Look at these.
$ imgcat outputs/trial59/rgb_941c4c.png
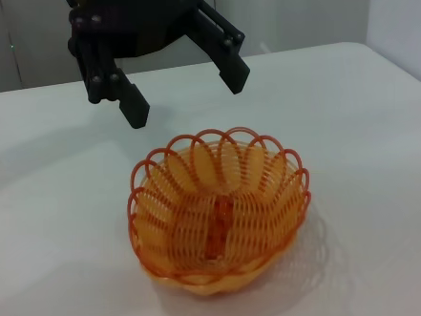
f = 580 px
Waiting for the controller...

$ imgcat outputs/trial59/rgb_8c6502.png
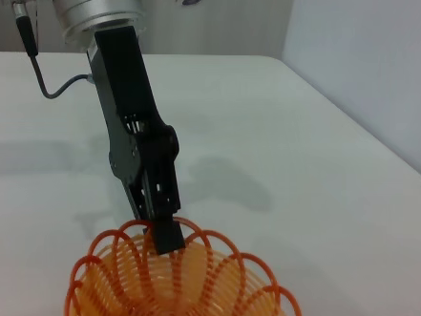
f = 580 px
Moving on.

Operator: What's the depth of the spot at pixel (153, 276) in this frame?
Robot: 0.374 metres.
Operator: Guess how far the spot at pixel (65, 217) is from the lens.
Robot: I'd say 0.481 metres.
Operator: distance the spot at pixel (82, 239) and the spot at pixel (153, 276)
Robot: 0.109 metres
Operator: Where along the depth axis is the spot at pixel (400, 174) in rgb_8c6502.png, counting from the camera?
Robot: Maybe 0.651 metres.
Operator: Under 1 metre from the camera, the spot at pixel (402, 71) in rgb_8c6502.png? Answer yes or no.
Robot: Yes.
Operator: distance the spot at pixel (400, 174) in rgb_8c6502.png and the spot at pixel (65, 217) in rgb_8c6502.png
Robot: Around 0.374 metres, point to point.
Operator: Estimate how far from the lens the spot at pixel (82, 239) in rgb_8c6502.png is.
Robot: I'd say 0.460 metres.
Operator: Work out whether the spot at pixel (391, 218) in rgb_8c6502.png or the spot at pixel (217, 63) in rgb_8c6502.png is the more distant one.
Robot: I'd go with the spot at pixel (217, 63) in rgb_8c6502.png.
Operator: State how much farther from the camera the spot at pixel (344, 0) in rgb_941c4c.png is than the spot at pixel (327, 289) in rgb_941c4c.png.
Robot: 0.519 metres behind.
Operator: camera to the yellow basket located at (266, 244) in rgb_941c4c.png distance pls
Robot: I'd say 0.452 metres.
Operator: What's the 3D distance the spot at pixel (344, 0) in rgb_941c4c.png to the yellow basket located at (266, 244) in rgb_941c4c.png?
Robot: Just about 0.616 metres.
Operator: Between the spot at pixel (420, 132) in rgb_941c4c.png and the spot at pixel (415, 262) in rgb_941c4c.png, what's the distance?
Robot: It's about 0.218 metres.
